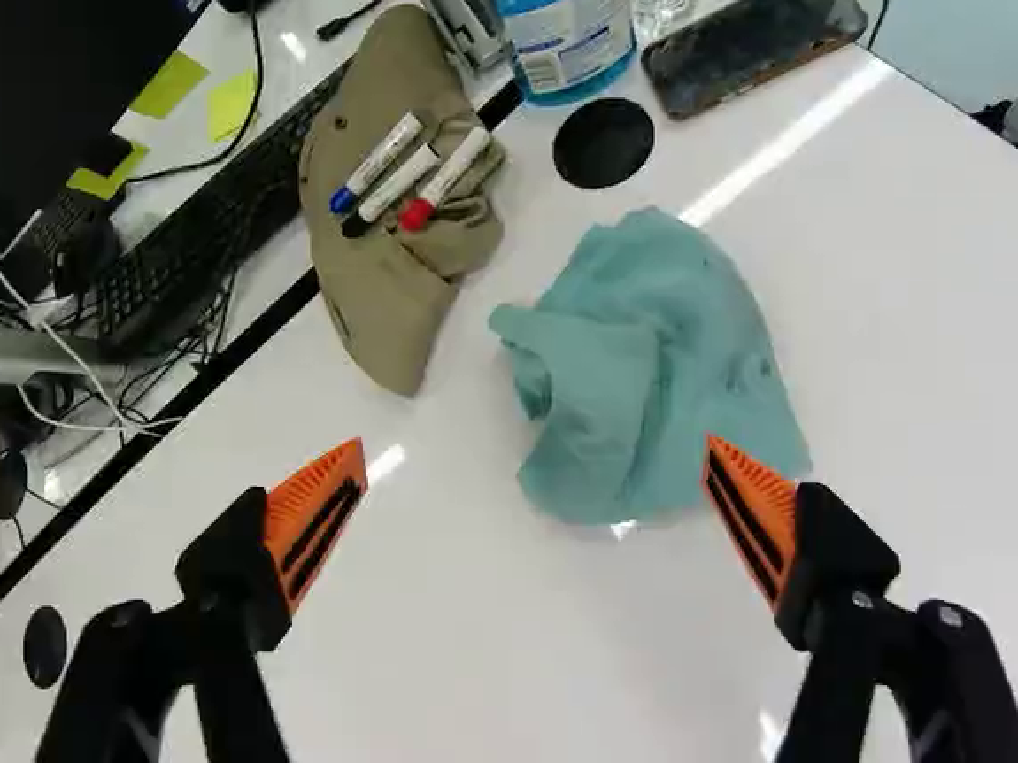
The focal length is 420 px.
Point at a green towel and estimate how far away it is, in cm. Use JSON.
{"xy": [661, 381], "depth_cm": 29.4}
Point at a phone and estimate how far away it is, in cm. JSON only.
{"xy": [756, 43], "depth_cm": 34.0}
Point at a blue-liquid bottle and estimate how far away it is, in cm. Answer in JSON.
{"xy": [562, 23], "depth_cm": 32.0}
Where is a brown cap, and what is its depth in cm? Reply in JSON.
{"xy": [420, 294], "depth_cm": 37.6}
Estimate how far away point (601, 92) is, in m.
0.39
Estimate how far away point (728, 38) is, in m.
0.35
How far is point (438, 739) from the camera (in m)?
0.32
